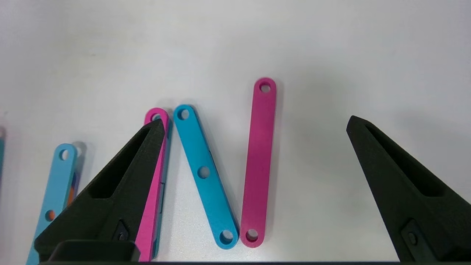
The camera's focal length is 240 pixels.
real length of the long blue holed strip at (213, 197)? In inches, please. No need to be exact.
My estimate is 5 inches.
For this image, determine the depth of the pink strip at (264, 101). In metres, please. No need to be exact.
0.19 metres or so.
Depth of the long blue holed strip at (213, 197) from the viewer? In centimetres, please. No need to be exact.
Its depth is about 18 centimetres.
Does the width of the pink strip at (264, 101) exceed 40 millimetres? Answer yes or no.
no
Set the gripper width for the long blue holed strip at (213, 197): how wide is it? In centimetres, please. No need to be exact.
Probably around 2 centimetres.
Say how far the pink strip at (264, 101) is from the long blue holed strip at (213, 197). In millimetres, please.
About 83 millimetres apart.
